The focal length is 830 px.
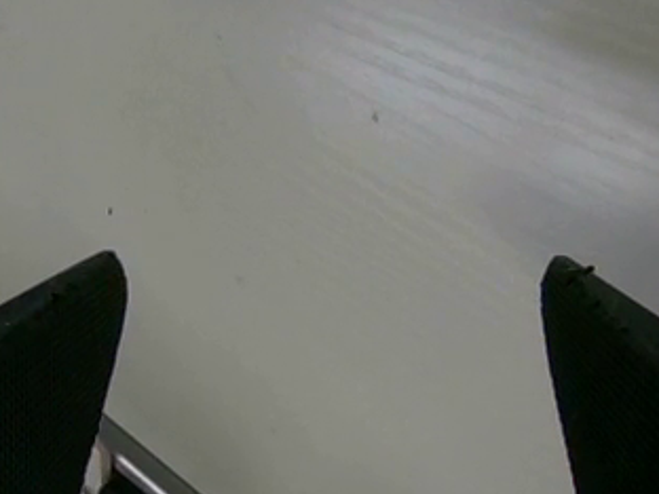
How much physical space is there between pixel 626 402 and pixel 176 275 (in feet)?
0.715

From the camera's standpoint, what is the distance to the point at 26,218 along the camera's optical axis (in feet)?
1.161

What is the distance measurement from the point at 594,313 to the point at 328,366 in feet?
0.516

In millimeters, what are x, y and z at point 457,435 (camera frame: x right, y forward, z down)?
(37, 242, 54)

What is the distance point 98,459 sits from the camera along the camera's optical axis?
0.386m

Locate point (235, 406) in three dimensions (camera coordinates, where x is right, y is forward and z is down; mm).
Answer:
(-34, 308, 57)

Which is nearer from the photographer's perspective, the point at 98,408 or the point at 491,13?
the point at 98,408

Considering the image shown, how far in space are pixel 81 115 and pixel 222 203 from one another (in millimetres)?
72

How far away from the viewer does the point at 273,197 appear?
0.822 feet

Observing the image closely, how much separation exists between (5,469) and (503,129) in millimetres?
129

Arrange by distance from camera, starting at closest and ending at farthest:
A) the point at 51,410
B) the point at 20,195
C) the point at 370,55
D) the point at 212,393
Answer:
1. the point at 51,410
2. the point at 370,55
3. the point at 212,393
4. the point at 20,195

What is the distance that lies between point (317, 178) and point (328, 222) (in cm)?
1.3

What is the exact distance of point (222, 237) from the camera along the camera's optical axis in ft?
0.898

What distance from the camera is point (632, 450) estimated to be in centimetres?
10.1

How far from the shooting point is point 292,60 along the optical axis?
0.733 ft

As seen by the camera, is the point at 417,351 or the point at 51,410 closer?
the point at 51,410

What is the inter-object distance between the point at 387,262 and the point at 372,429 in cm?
6.2

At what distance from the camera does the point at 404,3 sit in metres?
0.193

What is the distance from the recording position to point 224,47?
23.8 centimetres

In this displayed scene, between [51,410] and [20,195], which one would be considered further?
[20,195]

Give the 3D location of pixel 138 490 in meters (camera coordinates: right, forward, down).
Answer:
(-0.084, 0.379, 0.106)

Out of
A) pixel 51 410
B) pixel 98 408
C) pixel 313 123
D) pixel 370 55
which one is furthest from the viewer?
pixel 313 123

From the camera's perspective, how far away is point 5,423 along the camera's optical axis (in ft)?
0.344
